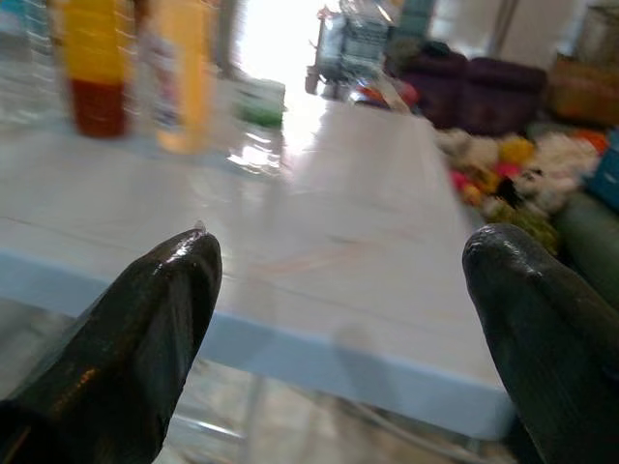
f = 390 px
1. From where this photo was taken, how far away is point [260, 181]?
36.8 cm
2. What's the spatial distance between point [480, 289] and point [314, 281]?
15.6 cm
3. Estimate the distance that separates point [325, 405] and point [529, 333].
105.9 cm
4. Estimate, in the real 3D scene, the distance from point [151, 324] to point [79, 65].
41.3 cm
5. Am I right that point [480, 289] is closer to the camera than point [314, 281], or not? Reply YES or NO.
YES
